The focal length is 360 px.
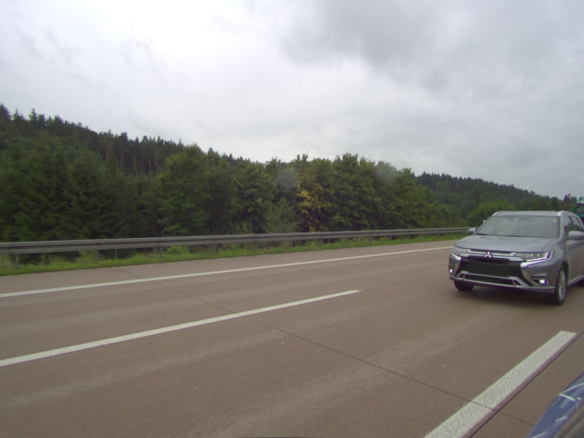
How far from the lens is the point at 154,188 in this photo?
172 feet

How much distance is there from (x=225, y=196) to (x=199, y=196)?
4754 millimetres

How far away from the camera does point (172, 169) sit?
140 ft

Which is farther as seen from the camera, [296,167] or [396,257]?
[296,167]

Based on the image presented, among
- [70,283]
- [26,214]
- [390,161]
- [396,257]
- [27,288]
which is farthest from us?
[390,161]

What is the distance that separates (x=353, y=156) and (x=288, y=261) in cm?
5507

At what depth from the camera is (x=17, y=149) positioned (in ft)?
134

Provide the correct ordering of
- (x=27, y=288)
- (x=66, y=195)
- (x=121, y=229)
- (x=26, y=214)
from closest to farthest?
(x=27, y=288)
(x=26, y=214)
(x=66, y=195)
(x=121, y=229)

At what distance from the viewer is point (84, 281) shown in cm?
789

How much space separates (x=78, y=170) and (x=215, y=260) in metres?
34.7

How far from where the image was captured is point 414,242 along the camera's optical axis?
67.7 ft

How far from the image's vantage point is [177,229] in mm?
45018

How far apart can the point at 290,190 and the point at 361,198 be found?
72.5 ft

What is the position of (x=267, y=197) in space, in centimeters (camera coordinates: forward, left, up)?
(4782, 326, 272)

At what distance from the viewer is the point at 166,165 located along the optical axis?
4285 cm

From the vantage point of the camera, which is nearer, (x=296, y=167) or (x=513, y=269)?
(x=513, y=269)

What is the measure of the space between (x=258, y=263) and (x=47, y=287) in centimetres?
563

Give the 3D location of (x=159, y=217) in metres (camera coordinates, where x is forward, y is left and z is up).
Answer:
(52.71, 19.55, 0.25)

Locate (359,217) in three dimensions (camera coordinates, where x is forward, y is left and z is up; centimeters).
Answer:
(7240, -1334, 23)

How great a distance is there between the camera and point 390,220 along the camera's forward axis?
6826 cm

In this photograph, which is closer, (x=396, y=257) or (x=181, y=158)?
(x=396, y=257)

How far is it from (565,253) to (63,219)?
43.4 m

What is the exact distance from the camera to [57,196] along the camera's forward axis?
39.1 metres
